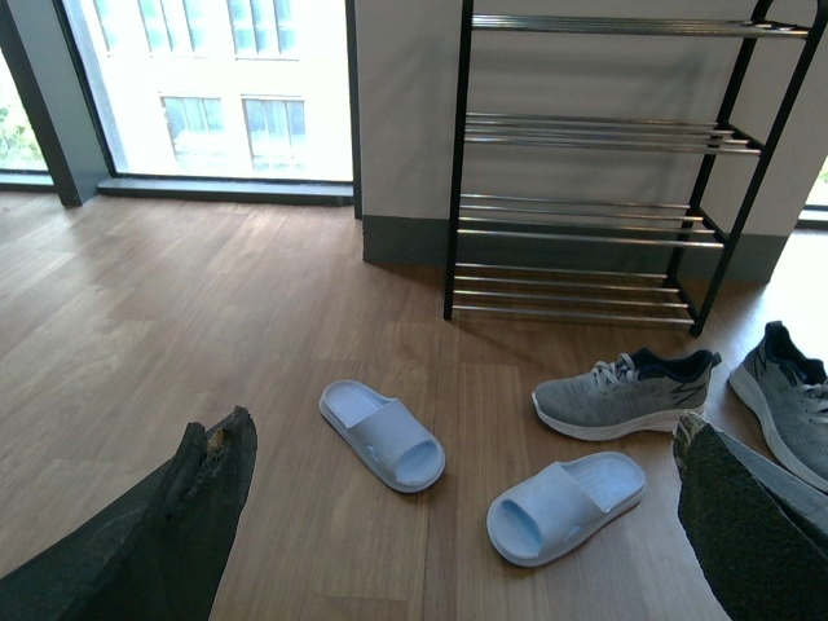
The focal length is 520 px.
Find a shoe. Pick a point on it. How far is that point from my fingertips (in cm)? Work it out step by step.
Where the fingertips would meet: pixel (458, 426), depth ≈ 10.2 cm
Shoe: pixel (637, 393), depth ≈ 75.0 cm
Ahead = object depth − fingertip depth = 75.0 − 10.2 = 64.8 cm
Right of the fingertips ≈ 31.7 cm
Down from the fingertips ≈ 8.9 cm
Total distance = √(ahead² + right² + down²) = √(64.8² + 31.7² + 8.9²) = 72.7 cm
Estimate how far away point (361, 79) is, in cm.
99.0
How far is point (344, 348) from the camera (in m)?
0.947
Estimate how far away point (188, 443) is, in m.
0.082
